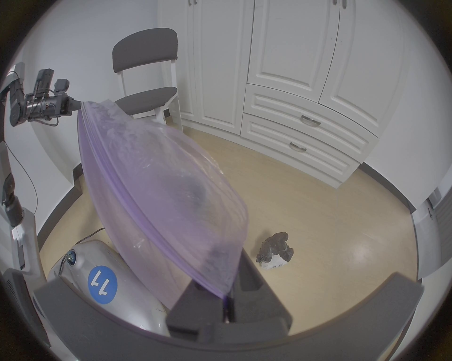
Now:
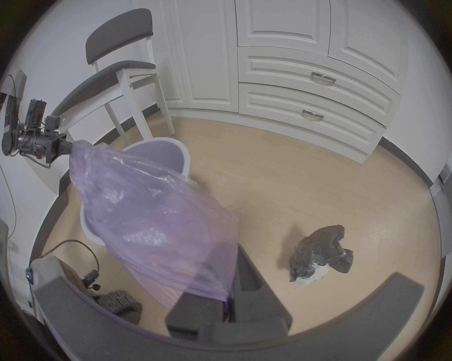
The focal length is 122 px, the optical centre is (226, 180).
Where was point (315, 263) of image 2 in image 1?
[271, 253]
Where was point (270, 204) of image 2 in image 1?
[252, 213]
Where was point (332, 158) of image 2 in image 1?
[310, 182]
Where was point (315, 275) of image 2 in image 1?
[273, 261]
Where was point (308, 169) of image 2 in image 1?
[286, 190]
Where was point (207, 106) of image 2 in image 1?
[215, 125]
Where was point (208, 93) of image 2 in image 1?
[217, 115]
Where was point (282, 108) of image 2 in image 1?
[275, 139]
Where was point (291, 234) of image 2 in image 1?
[263, 235]
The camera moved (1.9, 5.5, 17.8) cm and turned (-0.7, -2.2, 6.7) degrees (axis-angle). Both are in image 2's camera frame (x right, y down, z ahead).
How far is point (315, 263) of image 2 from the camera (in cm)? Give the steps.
In image 1: (271, 253)
Lens distortion: too large to triangulate
Estimated depth ≈ 17.3 cm
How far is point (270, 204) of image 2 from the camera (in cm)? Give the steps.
In image 1: (252, 213)
Lens distortion: small
With the camera's turn undone = (252, 213) rotated by (0.7, 2.2, -6.7) degrees = (260, 208)
Parallax in x = 260 - 270 = -10 px
Pixels from centre = 260 - 226 = 34 px
Depth = (focal length * move right - pixels from centre * move ahead) / parallax = (122 * 1.9 - 34 * 17.8) / (-10) = (231.8 - 605.2) / (-10) = -373.4 / (-10) = 37.3 cm
